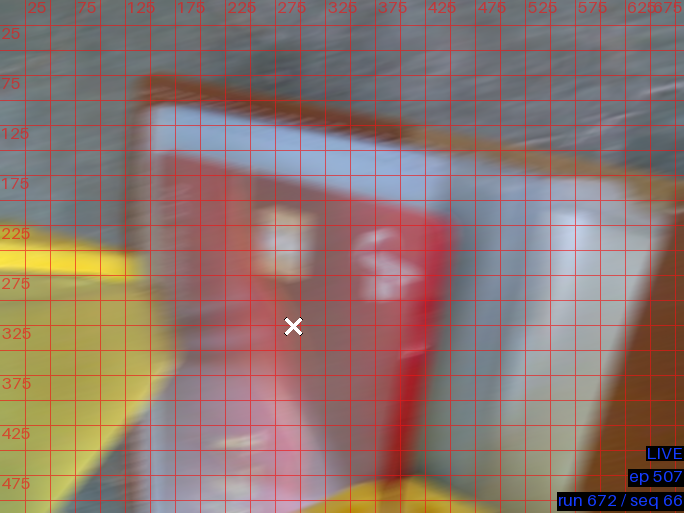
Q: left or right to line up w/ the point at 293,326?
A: left
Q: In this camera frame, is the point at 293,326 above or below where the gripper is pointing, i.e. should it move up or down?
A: up
